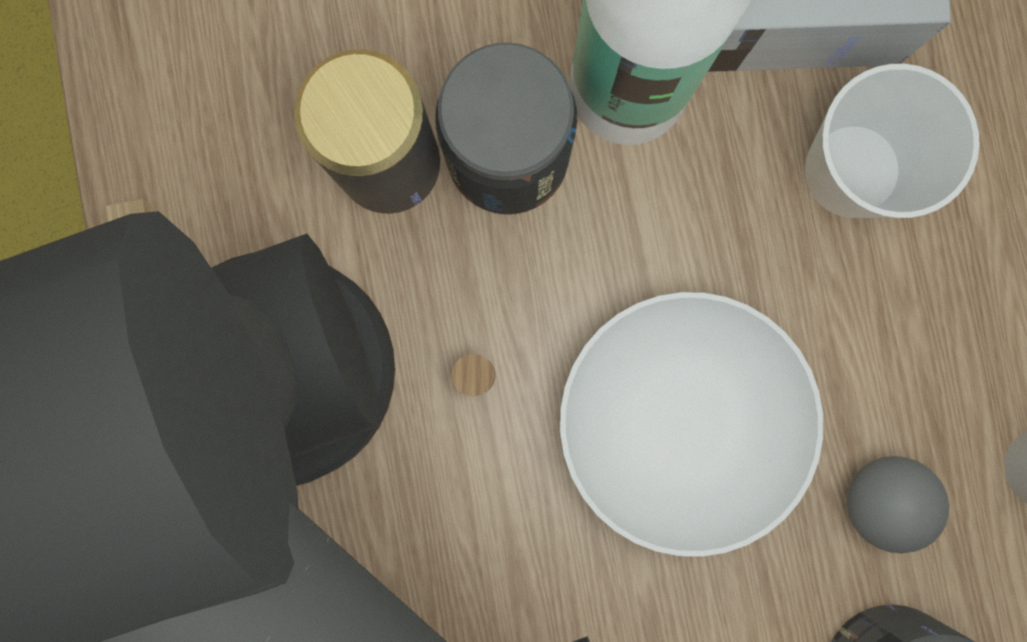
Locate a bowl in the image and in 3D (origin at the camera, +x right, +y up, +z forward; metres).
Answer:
[692,424], at (0.111, -0.064, 0.594)

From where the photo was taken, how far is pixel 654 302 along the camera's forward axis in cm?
55.8

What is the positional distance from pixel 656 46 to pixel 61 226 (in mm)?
1109

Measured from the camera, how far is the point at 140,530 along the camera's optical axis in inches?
8.50

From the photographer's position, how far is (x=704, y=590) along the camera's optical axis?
59.2 cm

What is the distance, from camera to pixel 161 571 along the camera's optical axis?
0.733ft

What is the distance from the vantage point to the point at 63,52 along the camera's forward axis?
0.61 meters

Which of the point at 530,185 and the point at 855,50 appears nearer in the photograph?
the point at 530,185

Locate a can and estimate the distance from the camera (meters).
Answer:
[369, 130], 0.487 meters

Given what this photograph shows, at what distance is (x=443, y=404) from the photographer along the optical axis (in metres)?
0.60

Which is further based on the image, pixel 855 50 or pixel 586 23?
pixel 855 50

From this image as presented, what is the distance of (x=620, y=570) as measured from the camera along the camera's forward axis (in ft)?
1.95

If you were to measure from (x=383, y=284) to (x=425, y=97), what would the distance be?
0.12m

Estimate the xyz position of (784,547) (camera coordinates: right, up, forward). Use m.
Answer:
(0.168, -0.141, 0.593)

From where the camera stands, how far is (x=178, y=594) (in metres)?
0.23

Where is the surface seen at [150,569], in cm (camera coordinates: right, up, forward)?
(-8.4, -5.8, 22.2)

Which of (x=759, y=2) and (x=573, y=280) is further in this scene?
(x=573, y=280)

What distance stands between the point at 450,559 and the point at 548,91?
0.952 ft

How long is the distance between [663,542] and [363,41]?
364 mm
